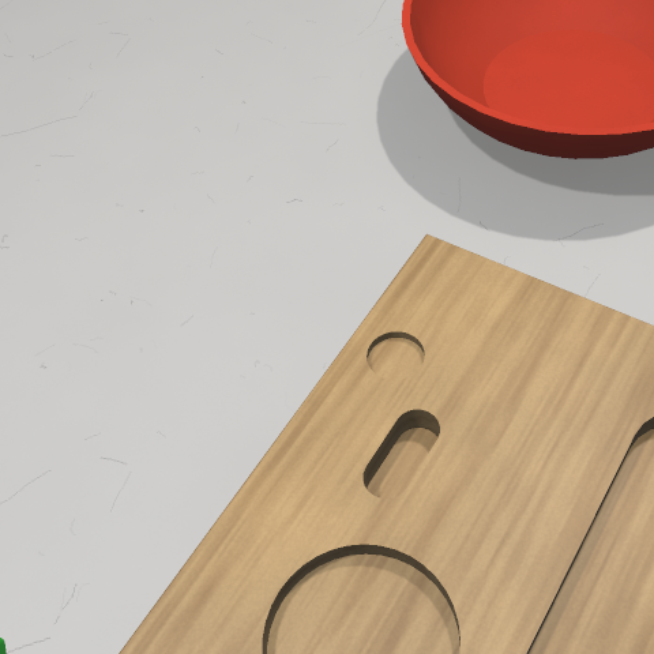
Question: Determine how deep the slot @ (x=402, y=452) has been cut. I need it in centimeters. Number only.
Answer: 1

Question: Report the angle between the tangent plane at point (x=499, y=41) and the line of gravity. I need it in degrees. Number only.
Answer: 57

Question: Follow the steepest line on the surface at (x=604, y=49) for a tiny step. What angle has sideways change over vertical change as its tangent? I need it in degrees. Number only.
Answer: 89

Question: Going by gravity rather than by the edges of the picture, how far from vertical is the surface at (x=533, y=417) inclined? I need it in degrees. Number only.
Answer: 90

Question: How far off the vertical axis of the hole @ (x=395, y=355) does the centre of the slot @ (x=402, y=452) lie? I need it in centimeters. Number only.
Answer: 3

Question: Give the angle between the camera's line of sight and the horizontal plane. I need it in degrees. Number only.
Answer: 54

